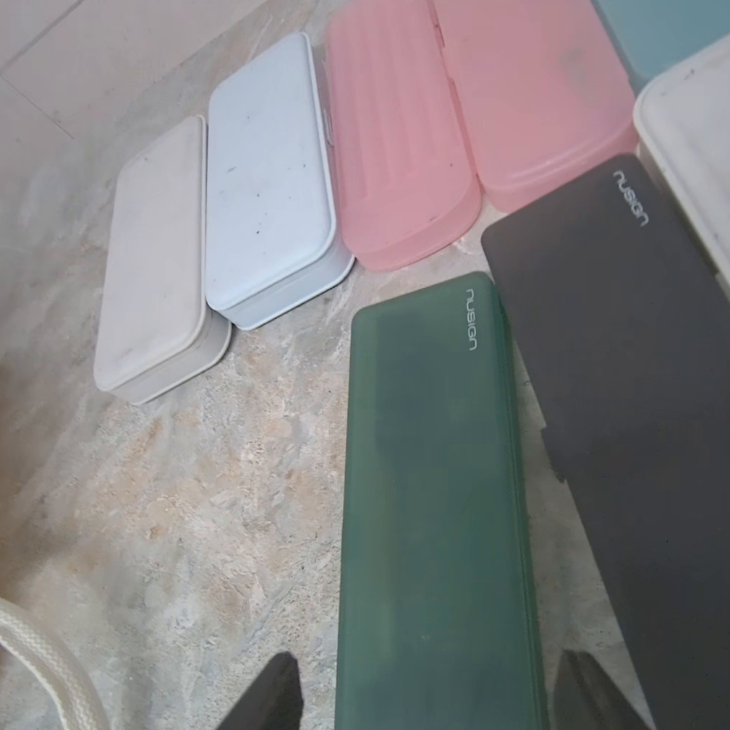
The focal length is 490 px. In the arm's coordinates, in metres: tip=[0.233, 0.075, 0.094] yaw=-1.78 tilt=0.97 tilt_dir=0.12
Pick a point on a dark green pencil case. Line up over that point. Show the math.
Dark green pencil case: pixel (431, 498)
Where the gripper would land: (522, 655)
Error right in the picture ≈ -0.029 m
Error up in the picture ≈ 0.047 m
Picture right, in the arm's axes = (cos(yaw), sin(yaw)) = (cos(-1.78), sin(-1.78)) = (-0.208, -0.978)
Picture up, in the arm's axes = (-sin(yaw), cos(yaw)) = (0.978, -0.208)
Move = error right * picture right + error up * picture up = -0.029 * (-0.208, -0.978) + 0.047 * (0.978, -0.208) = (0.052, 0.019) m
Target = tip + move = (0.233, 0.075) + (0.052, 0.019) = (0.285, 0.094) m
Distance to move = sqrt(0.052^2 + 0.019^2) = 0.055 m
Already lined up (within 0.02 m)? 0.055 >= 0.02, so no
